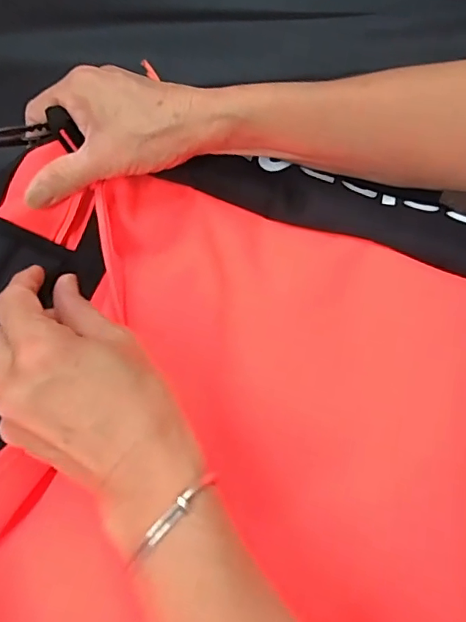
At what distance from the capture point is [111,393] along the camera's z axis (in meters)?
0.259

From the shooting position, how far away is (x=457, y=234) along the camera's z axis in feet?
1.070

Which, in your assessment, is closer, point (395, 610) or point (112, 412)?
point (112, 412)

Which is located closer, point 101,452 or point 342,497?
point 101,452

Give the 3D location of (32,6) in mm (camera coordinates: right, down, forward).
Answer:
(-171, -258, 402)

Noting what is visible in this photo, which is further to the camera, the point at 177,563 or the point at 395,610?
the point at 395,610

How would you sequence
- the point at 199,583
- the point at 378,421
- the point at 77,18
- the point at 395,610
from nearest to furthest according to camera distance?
the point at 199,583, the point at 395,610, the point at 378,421, the point at 77,18

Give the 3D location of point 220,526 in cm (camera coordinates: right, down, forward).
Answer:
(-0.5, 9.1, 25.4)

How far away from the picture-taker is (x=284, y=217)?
0.338 meters

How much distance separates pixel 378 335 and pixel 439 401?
1.91 inches

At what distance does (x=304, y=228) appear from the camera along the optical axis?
335 mm

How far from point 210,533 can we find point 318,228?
181mm

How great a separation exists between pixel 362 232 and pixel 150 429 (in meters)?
0.170

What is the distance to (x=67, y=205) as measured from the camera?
330mm

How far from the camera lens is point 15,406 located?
0.836 ft

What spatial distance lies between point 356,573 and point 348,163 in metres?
0.225

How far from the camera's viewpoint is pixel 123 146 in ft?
0.964

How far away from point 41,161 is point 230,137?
0.395 feet

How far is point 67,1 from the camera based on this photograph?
0.401 meters

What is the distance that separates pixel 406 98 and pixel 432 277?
10.9 centimetres

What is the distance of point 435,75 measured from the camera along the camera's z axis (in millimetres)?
293

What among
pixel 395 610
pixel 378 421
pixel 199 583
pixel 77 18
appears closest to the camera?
pixel 199 583

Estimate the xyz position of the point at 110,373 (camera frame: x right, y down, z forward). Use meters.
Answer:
(-0.058, 0.027, 0.261)
